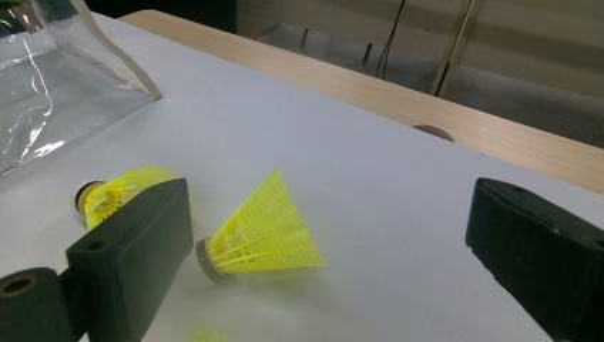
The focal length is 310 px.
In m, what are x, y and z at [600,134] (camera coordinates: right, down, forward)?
(1.160, -0.139, 1.195)

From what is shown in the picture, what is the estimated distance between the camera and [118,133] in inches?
11.26

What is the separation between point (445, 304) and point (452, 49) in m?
1.286

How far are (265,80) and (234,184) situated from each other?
0.514 feet

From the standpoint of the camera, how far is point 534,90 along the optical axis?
4.380ft

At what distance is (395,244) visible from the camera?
8.31 inches

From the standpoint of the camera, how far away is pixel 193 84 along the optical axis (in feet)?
1.135

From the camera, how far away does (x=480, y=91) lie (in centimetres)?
137.0

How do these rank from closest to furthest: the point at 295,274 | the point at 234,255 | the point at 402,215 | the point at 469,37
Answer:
the point at 234,255
the point at 295,274
the point at 402,215
the point at 469,37

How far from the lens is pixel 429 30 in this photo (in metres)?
1.227

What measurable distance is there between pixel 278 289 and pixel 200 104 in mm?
213

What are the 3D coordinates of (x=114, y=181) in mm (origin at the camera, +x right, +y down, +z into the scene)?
(-112, 7, 184)

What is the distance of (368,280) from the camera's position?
0.634ft

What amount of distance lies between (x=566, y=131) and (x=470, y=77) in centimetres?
44.0

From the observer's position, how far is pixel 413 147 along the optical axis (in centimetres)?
28.0

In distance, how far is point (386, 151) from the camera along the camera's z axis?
0.904ft

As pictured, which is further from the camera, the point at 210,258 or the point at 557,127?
the point at 557,127

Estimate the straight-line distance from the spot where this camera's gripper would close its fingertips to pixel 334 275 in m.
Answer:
0.103

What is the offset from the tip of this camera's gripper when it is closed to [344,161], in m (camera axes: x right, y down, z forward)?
(0.028, -0.014, 0.153)

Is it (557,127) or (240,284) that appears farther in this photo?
(557,127)

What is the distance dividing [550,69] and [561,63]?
1.35 inches

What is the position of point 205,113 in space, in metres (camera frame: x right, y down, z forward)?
(-0.096, -0.057, 0.309)

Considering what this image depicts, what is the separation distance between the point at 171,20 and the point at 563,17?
120.4cm

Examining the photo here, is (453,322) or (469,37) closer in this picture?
(453,322)

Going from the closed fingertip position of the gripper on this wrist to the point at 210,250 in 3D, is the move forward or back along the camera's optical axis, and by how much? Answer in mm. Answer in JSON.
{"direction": "forward", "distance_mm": 63}

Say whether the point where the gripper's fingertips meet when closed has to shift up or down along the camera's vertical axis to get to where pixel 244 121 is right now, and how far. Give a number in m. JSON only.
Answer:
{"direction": "up", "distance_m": 0.054}

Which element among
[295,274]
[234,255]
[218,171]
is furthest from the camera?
[218,171]
